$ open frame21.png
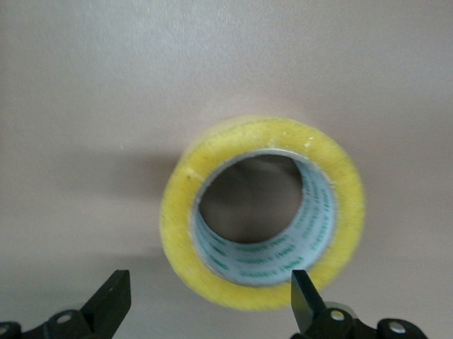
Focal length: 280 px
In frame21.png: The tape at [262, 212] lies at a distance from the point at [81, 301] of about 14 centimeters.
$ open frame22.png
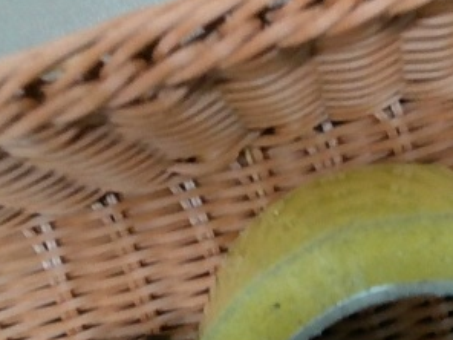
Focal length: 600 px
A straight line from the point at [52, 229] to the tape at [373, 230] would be 10 centimeters long.
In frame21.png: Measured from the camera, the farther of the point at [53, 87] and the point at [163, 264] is the point at [163, 264].
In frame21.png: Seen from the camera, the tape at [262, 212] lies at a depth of 19 centimeters.
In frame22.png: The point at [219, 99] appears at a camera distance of 13 centimeters.
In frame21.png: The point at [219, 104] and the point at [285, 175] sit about 6 centimeters from each other.
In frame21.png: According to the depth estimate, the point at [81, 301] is 19 centimeters from the camera.
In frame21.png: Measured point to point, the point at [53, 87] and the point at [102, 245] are 10 centimeters apart.
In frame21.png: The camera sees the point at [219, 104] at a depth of 17 centimeters.
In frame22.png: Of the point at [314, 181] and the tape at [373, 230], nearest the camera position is the tape at [373, 230].
